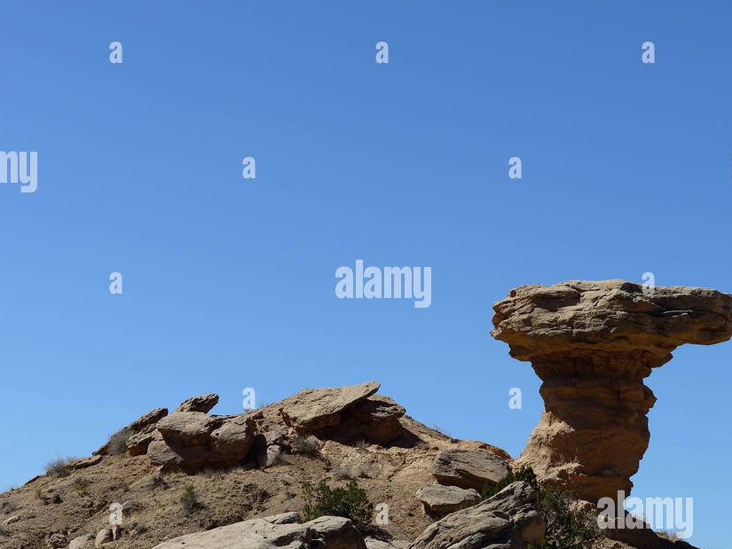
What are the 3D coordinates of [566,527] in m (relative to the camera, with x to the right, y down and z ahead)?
(4.51, 5.69, 22.88)

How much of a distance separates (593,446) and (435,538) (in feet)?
26.8

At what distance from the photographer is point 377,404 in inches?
1376

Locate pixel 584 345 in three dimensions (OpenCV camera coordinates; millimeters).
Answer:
(6077, 1981, 28557)

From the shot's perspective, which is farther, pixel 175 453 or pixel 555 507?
pixel 175 453

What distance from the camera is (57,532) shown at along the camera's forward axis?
29.2 metres

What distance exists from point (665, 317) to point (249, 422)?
13294 millimetres

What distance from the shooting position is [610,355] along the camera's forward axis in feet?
95.1

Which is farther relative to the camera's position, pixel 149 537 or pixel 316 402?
pixel 316 402

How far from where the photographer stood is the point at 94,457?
35.3 meters

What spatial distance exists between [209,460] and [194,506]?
3.14 m

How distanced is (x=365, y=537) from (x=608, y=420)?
7.80 metres

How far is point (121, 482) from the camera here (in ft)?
105

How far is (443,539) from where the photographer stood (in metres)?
21.8

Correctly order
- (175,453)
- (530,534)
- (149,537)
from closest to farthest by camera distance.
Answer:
(530,534) < (149,537) < (175,453)

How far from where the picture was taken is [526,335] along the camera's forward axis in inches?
1144

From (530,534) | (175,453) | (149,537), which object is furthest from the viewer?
(175,453)

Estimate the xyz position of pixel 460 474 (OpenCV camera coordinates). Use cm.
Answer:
(268, 566, 2881)

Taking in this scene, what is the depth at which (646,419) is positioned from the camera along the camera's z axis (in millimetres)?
29170

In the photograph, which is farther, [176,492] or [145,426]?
[145,426]

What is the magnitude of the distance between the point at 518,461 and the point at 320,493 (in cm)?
665

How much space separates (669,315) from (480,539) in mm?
9951

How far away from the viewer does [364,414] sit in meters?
34.3
